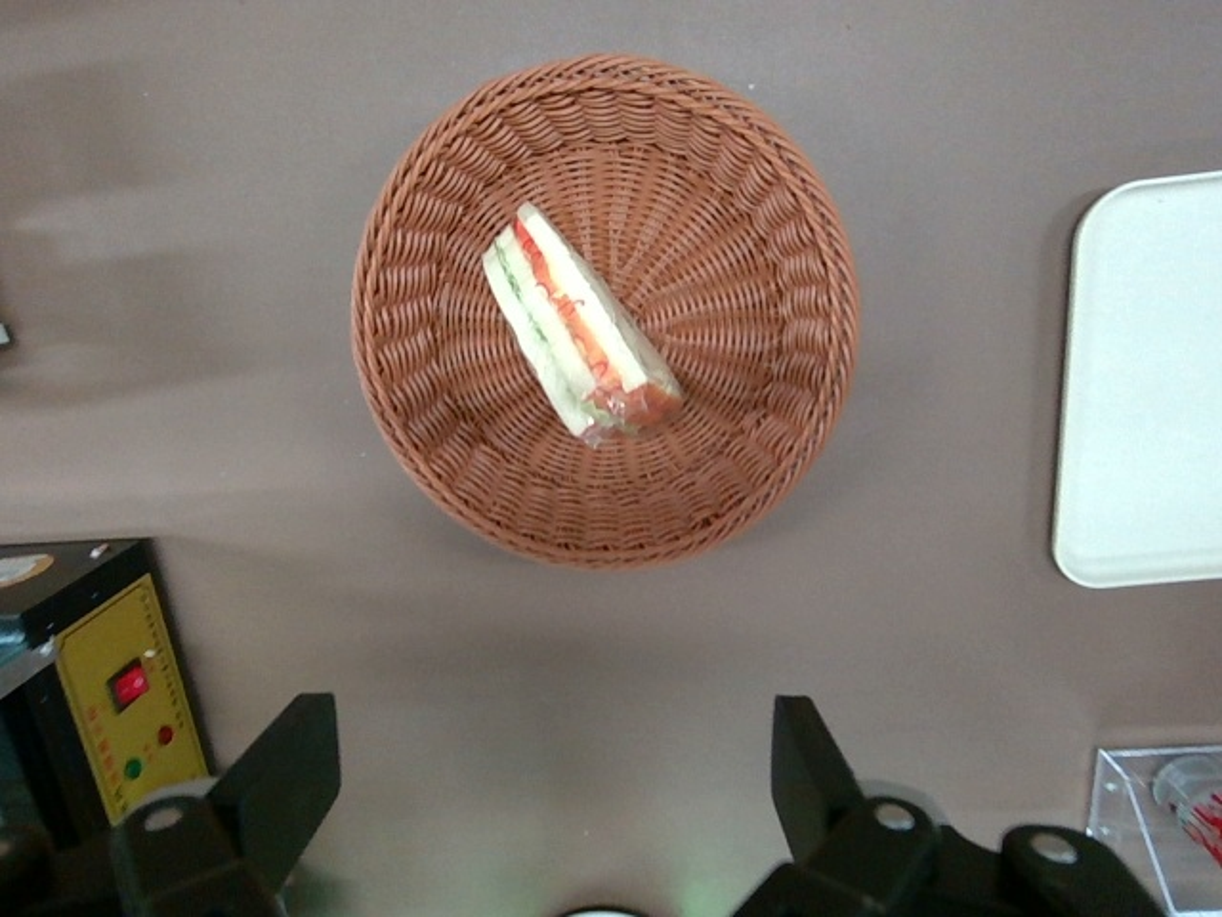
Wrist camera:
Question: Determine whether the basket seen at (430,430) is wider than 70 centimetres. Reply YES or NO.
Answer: NO

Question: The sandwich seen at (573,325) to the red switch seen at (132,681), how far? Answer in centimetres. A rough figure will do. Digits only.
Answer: 41

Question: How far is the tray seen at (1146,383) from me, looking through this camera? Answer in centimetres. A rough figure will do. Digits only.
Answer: 47

